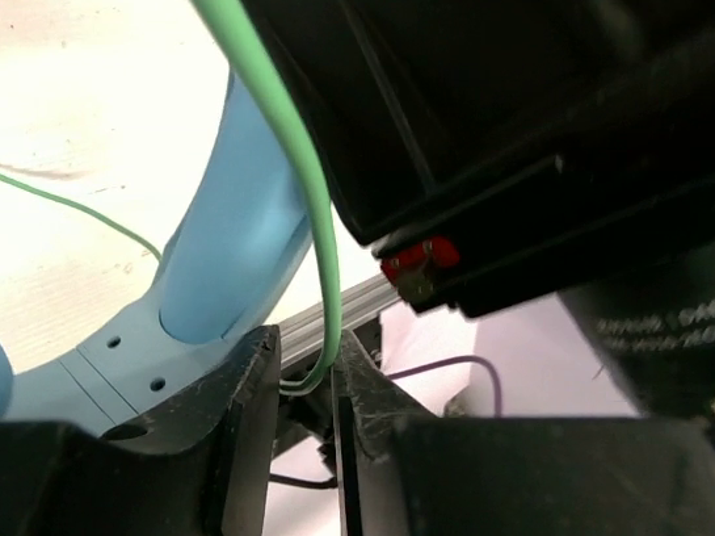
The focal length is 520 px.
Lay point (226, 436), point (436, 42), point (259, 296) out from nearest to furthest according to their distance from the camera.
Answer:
point (226, 436)
point (436, 42)
point (259, 296)

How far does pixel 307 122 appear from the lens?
0.397ft

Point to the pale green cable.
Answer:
(308,184)

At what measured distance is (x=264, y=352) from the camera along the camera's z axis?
11.9 centimetres

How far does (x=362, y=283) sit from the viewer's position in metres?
0.511

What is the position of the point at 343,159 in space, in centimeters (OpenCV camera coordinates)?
(-0.3, -2.5, 11.9)

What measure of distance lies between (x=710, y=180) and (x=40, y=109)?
296 millimetres

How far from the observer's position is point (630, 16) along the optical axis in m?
0.080

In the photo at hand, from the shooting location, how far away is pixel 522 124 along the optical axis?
96 mm

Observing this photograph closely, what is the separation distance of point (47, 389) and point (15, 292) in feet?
0.640

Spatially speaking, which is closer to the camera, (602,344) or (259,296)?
(602,344)

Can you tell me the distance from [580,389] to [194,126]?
1.738 feet

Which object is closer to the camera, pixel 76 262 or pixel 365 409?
pixel 365 409

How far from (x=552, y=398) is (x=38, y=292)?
23.30 inches

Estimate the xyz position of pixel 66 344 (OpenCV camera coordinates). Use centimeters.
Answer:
(-18.9, 5.0, 32.0)

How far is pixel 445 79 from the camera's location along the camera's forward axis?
0.102 m

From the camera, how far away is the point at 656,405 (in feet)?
0.366

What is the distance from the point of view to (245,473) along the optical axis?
81 mm

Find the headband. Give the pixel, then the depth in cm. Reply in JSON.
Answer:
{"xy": [230, 237], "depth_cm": 13.5}
